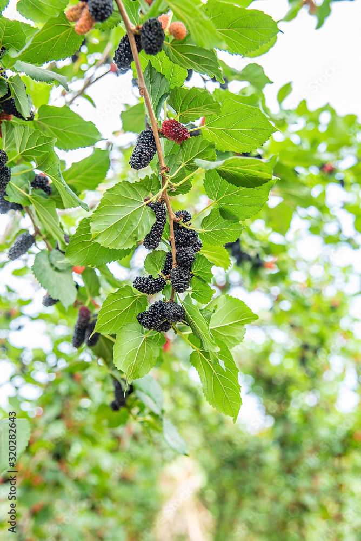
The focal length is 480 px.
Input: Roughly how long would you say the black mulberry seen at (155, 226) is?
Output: approx. 0.026 meters
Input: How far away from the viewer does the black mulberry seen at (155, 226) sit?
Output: approx. 0.262 meters
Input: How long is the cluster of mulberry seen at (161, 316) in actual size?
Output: approx. 0.027 meters
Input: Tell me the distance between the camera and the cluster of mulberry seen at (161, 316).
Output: approx. 0.271 meters
